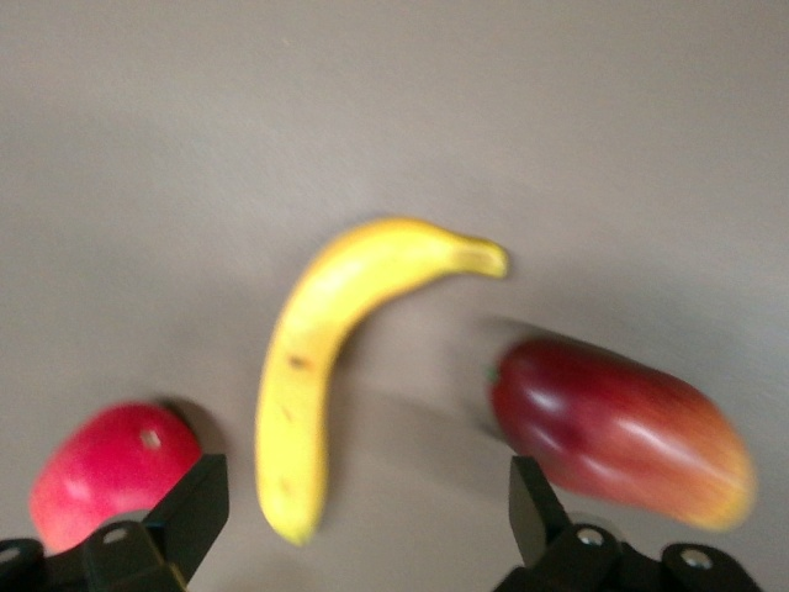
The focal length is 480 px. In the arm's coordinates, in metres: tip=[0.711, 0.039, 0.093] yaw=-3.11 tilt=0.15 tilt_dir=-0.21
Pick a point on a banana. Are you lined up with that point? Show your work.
Banana: at (322, 358)
Where the gripper would land: (405, 404)
Offset right in the picture ≈ -0.036 m
Offset up in the picture ≈ 0.031 m
Picture right, in the arm's axes = (cos(yaw), sin(yaw)) = (cos(-3.11), sin(-3.11)) = (-1.000, -0.032)
Picture up, in the arm's axes = (-sin(yaw), cos(yaw)) = (0.032, -1.000)
Move = offset right · picture right + offset up · picture up = -0.036 · (-1.000, -0.032) + 0.031 · (0.032, -1.000) = (0.037, -0.030) m
Target = tip + move = (0.711, 0.039) + (0.037, -0.030) = (0.748, 0.009) m
Distance to move = √(0.037² + (-0.030)²) = 0.048 m
Lined up (within 0.02 m)? 0.048 ≥ 0.02, so no
